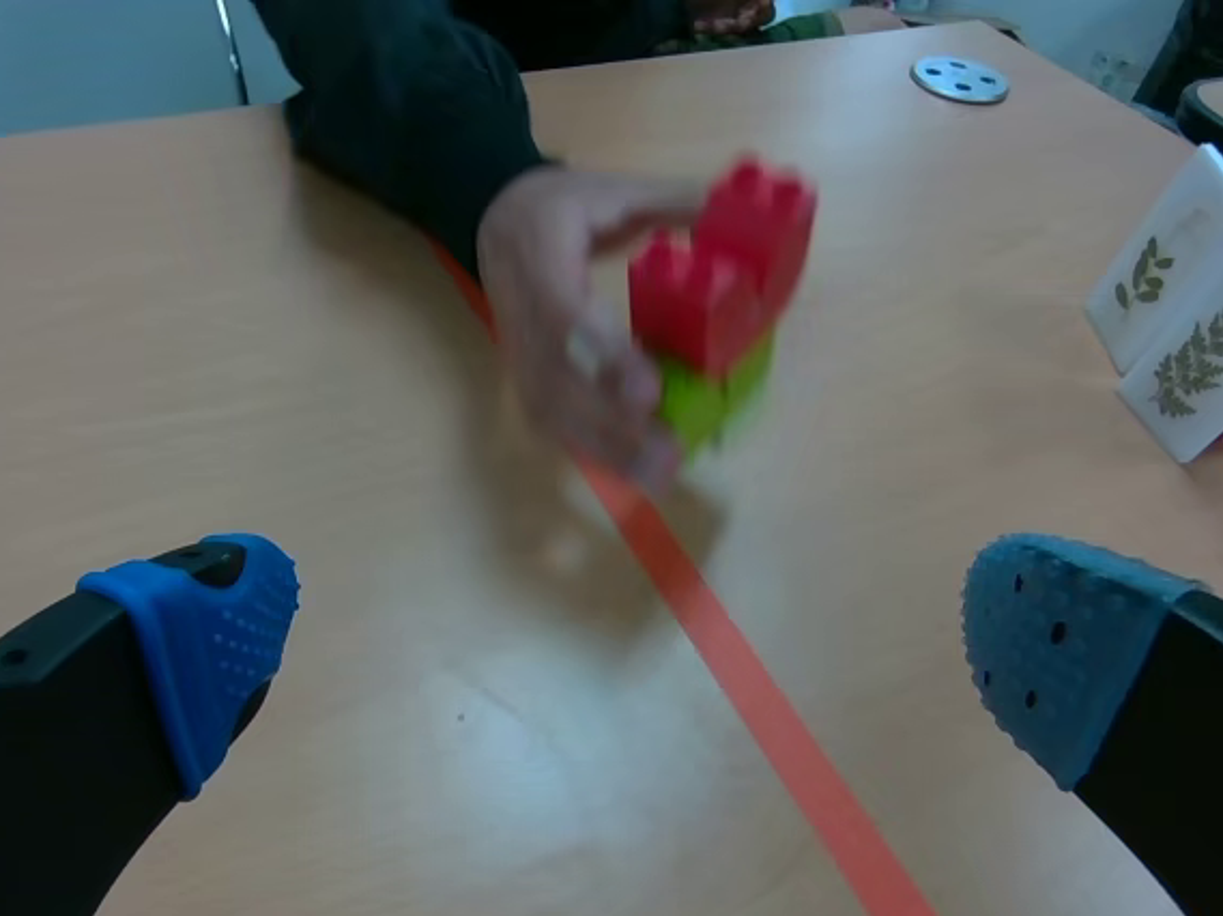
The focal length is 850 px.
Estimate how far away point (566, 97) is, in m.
0.529
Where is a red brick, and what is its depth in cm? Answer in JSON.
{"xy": [727, 267], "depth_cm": 26.3}
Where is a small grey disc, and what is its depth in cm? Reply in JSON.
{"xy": [959, 80], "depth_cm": 58.9}
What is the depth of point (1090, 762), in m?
0.088
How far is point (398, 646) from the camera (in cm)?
29.3
